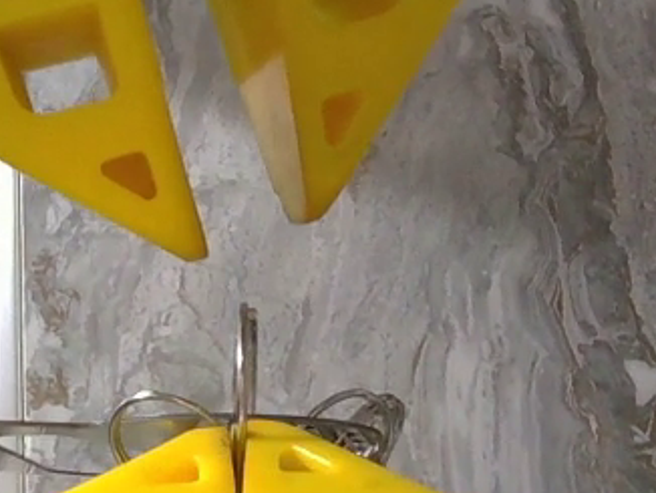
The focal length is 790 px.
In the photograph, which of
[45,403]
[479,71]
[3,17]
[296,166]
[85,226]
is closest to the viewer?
[3,17]

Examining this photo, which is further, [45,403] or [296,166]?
[45,403]

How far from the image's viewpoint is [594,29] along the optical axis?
0.49 m

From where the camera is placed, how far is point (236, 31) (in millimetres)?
104

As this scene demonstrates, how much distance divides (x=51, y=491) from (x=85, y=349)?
6.1 cm

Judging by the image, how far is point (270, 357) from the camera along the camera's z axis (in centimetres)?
36.7

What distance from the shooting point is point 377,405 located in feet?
1.18

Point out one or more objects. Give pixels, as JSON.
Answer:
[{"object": "keyring", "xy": [246, 361]}]

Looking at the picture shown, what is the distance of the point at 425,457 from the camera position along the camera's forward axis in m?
0.37

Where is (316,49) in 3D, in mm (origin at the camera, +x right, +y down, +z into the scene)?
(-1, -22, 86)

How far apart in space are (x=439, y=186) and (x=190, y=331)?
6.01 inches

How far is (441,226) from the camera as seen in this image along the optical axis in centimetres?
41.2

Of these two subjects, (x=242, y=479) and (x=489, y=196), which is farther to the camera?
(x=489, y=196)

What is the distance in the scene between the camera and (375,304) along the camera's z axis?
38.9 centimetres

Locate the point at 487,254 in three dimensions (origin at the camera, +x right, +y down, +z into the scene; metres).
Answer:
(0.079, 0.003, 0.413)

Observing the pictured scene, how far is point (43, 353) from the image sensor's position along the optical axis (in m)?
0.34

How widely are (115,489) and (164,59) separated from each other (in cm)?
36.4

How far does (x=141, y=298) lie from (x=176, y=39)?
149 mm
